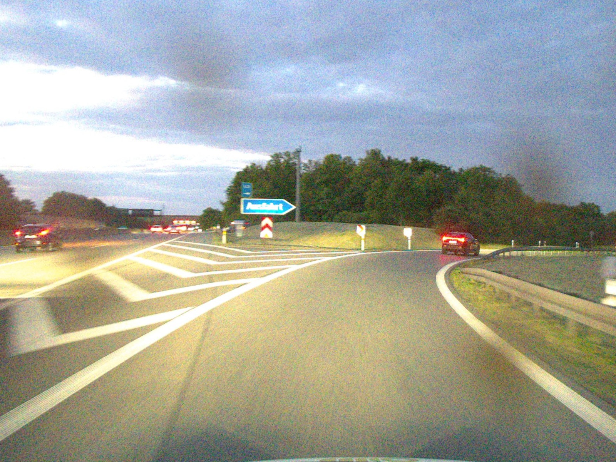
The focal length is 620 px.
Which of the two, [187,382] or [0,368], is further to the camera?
[0,368]

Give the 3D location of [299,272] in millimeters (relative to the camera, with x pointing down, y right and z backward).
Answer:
(1223, -265, -19269)

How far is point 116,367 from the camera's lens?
6493mm

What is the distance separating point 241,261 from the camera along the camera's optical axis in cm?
2293

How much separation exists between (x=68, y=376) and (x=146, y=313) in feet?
13.9

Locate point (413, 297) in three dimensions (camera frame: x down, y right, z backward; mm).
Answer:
(1448, 2418, -14138)

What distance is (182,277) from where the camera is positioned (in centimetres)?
1641

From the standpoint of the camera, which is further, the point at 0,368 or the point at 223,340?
the point at 223,340

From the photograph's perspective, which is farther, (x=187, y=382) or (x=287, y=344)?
(x=287, y=344)

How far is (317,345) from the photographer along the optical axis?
782cm

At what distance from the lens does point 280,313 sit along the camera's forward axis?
1045 centimetres

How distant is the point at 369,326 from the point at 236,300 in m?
3.26

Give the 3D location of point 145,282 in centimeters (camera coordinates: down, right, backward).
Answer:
(119, -391, -1522)

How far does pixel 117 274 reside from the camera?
17562 millimetres

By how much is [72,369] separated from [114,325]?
2.78 metres

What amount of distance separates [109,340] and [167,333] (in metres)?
0.78

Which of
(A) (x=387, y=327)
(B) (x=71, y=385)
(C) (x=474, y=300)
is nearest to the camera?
(B) (x=71, y=385)

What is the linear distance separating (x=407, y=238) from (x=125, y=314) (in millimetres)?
49054

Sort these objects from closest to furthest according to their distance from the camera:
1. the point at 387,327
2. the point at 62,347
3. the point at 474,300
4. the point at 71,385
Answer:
the point at 71,385
the point at 62,347
the point at 387,327
the point at 474,300

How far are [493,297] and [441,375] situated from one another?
8.46 meters

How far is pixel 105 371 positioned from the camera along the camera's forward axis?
21.0ft

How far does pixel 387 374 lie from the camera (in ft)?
21.5

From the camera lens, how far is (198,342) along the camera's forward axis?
785 cm
